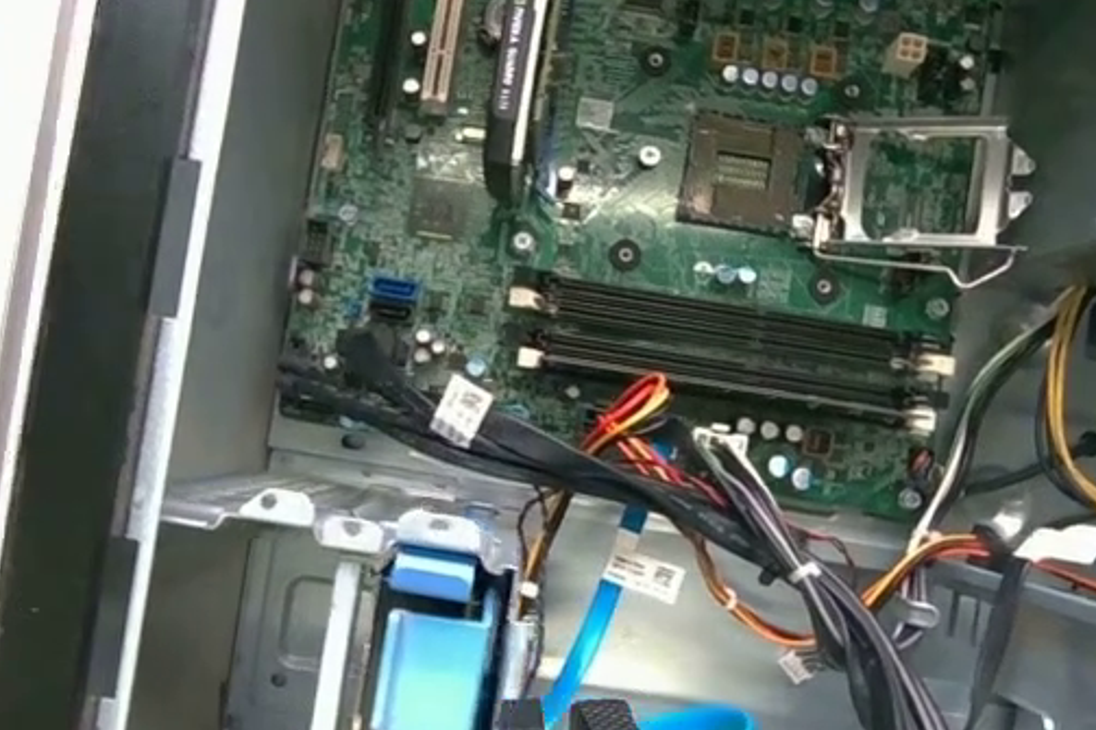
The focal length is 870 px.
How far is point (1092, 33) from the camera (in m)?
0.278
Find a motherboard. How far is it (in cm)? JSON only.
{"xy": [609, 83], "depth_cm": 32.8}
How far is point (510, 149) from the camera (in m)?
0.258
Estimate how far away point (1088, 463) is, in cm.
33.0
